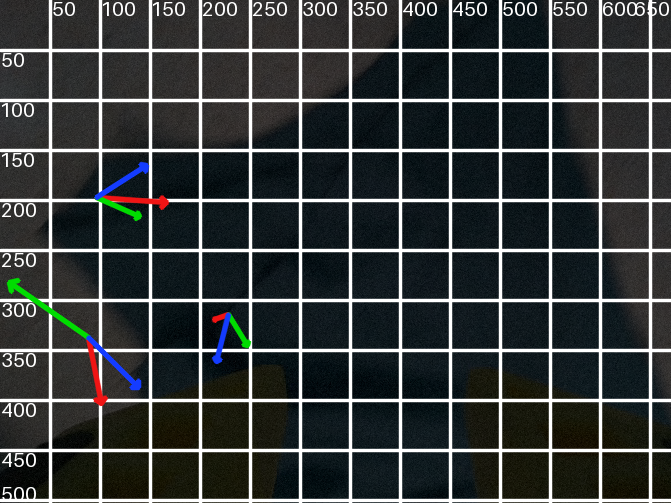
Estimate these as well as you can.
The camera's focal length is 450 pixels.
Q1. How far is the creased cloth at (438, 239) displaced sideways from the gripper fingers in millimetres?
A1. Maybe 31 millimeters to the right.

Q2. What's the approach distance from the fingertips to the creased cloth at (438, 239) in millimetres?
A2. 132 millimeters.

